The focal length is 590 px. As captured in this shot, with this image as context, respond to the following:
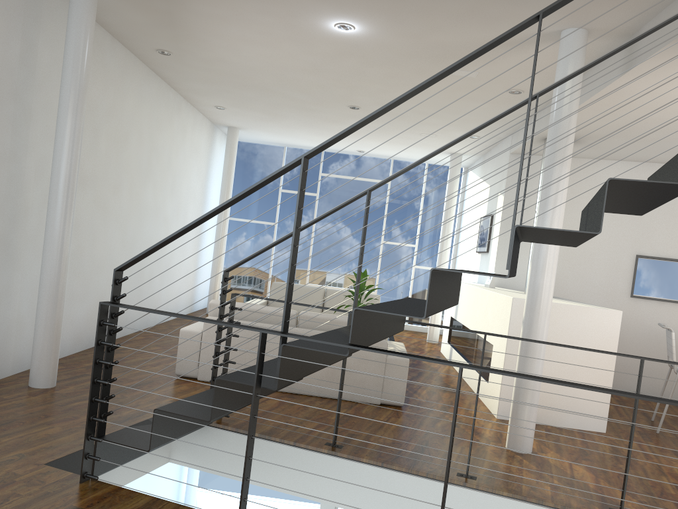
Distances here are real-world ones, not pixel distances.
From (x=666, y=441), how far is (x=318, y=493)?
2550 millimetres

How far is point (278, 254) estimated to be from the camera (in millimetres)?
8530

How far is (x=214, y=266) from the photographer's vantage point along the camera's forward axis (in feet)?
24.6

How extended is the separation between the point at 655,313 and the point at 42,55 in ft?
17.9

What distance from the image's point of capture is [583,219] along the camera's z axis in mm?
2457

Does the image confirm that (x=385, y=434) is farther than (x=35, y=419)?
Yes

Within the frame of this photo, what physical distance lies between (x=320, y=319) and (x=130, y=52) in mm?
2707

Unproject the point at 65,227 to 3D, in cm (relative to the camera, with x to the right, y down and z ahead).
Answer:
(-160, -25, 343)

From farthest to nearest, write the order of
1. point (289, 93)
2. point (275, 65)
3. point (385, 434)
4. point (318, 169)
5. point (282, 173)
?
point (318, 169), point (289, 93), point (275, 65), point (385, 434), point (282, 173)

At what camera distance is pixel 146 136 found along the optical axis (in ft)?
17.4

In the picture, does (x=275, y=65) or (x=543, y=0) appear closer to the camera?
(x=543, y=0)

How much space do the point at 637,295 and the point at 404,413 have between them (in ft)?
10.1

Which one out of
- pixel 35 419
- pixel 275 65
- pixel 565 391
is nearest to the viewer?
pixel 35 419

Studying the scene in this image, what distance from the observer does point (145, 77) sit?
5.11m

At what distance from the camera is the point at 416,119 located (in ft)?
19.2

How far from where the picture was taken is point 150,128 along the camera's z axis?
538 cm

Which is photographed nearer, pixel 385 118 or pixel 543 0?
pixel 543 0

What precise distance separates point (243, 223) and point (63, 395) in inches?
211

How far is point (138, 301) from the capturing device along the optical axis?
561 cm

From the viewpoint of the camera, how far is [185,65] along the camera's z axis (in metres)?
4.95

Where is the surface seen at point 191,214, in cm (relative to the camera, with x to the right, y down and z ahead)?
(-175, -66, 696)

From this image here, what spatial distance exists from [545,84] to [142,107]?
10.9ft

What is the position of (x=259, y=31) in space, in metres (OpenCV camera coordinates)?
(-0.53, -1.59, 3.93)
